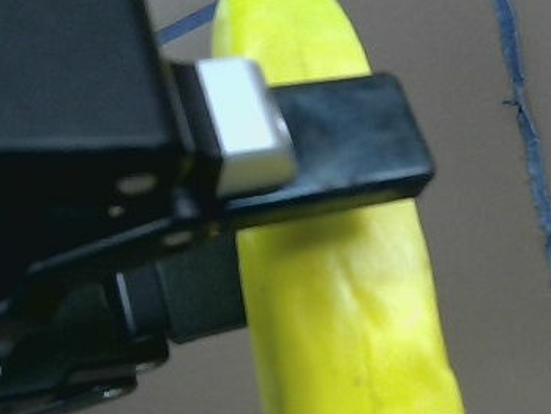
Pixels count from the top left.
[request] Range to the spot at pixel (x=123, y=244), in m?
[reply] About 0.096 metres
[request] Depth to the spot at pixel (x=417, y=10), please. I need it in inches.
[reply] About 13.9 inches
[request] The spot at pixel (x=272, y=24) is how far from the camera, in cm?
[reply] About 14.3 centimetres
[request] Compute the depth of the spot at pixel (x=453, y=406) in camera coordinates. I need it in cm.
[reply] About 12.3 centimetres
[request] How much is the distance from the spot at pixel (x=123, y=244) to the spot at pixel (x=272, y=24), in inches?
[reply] About 2.5 inches
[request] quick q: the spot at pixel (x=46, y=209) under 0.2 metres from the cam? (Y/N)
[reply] Y
